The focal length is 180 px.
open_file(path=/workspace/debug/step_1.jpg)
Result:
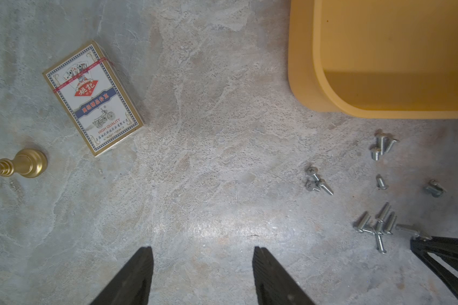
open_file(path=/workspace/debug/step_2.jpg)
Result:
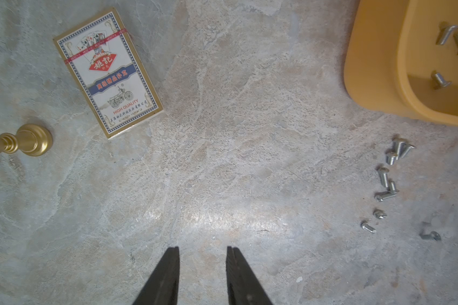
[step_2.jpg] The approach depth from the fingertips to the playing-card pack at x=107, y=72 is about 104mm.
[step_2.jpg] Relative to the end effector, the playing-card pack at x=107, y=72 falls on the left.
